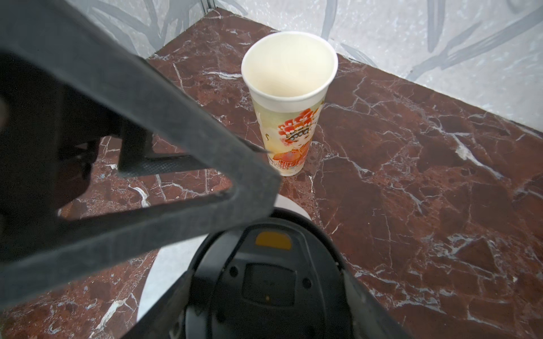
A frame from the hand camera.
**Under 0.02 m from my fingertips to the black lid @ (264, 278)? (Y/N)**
Y

